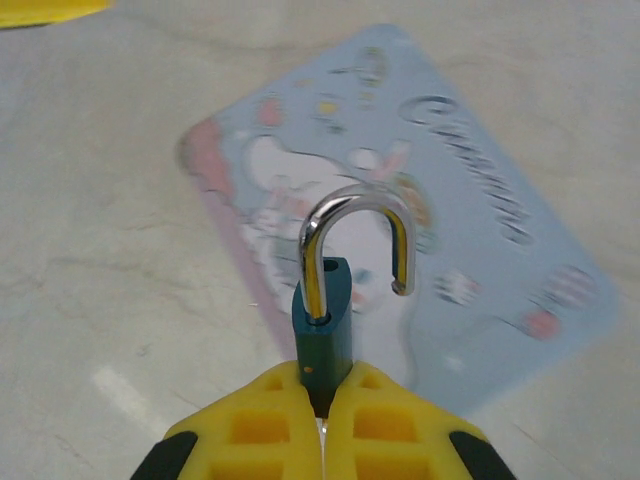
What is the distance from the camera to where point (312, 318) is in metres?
0.077

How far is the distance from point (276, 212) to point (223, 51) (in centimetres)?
18.0

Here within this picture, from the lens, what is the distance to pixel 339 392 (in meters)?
0.078

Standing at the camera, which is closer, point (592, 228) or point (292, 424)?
point (292, 424)

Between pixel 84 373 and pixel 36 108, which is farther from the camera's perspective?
pixel 36 108

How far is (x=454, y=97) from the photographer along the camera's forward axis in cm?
18.2

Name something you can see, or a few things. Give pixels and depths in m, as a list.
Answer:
- tin [499,250]: 0.163 m
- padlock [321,324]: 0.077 m

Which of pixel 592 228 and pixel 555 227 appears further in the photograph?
pixel 592 228

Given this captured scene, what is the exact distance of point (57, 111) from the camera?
29.6cm

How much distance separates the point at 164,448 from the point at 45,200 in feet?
0.924

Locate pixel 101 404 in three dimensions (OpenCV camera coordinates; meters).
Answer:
(-0.131, 0.100, 0.239)

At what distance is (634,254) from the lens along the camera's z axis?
0.228 m

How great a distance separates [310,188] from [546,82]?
195mm

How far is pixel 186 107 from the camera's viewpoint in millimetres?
284

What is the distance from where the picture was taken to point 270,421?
72 mm

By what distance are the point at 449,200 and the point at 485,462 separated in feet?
0.426

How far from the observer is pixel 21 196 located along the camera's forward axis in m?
0.280

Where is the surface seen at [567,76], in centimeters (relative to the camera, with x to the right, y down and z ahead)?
(16.9, -11.0, 26.0)
